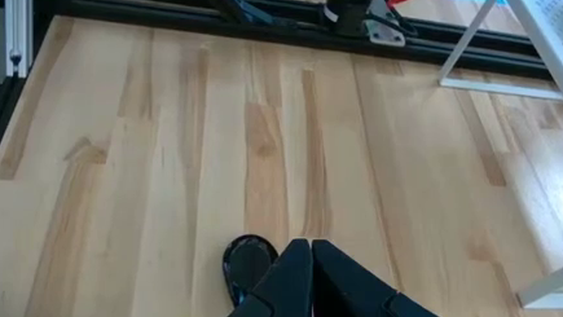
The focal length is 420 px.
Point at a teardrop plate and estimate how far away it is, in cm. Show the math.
Position in the image: (246, 267)
Endpoints: (225, 284), (264, 239)
Apparent span = √((264 - 225)² + (284 - 239)²) = 60 px
Physical span ≈ 5.4 cm
Distance from the camera = focal length × physical span / apparent span = 420 × 5.4 / 60 = 37.8 cm
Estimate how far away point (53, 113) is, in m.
0.421
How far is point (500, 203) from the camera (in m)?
0.469
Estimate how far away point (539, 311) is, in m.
0.402
